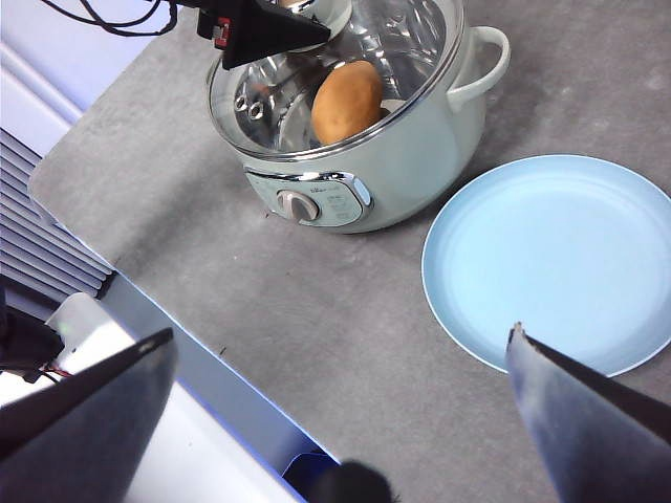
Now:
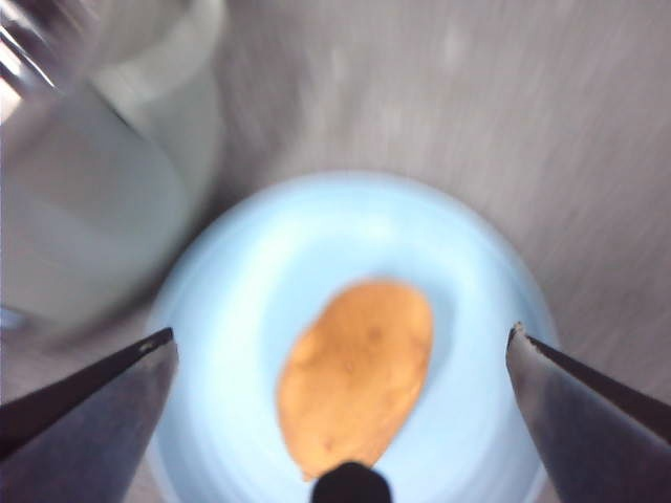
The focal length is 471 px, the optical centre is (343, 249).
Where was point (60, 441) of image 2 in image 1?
on the gripper
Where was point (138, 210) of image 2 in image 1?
[442, 158]
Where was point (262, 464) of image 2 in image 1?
[483, 311]
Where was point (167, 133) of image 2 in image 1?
[465, 119]
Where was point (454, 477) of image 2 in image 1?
[610, 339]
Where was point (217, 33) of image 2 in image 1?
[506, 66]
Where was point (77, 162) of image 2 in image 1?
[429, 125]
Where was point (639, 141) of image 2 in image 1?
out of view
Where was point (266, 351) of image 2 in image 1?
[493, 254]
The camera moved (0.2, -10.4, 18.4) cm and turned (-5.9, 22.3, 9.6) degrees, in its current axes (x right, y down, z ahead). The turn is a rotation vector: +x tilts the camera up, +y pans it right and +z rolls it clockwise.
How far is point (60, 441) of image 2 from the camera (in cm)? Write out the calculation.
Match in image 1: it moves with the camera, so can't triangulate
Depth by eye ~ 8.3 cm
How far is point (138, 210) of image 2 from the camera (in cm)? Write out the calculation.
Match in image 1: (442, 158)
Lens distortion: small
Corrected for the turn = (442, 158) rotated by (5.9, -22.3, -9.6) degrees = (236, 106)
Parallax in y = 106 - 210 = -104 px
Pixels from centre = 106 - 249 = -143 px
Depth = (focal length * move down - pixels from centre * move ahead) / parallax = (471 * (-10.4) - (-143) * 18.4) / (-104) = (-4898.4 - (-2631.2)) / (-104) = -2267.2 / (-104) = 21.8 cm
